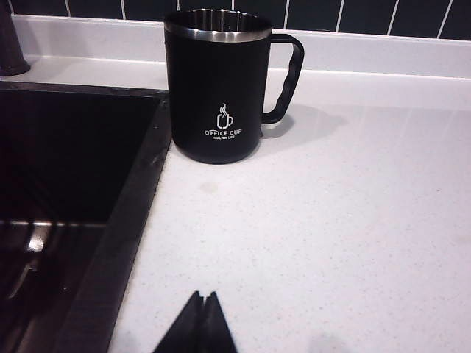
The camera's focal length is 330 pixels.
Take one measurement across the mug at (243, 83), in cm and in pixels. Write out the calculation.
Actual size ≈ 11.4 cm
Edge pixels: (168, 89), (297, 80)
Size in pixels = √((297 − 168)² + (89 − 80)²) = 129 px
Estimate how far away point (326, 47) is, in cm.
49.8
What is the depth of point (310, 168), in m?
0.300
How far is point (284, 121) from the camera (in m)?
0.376
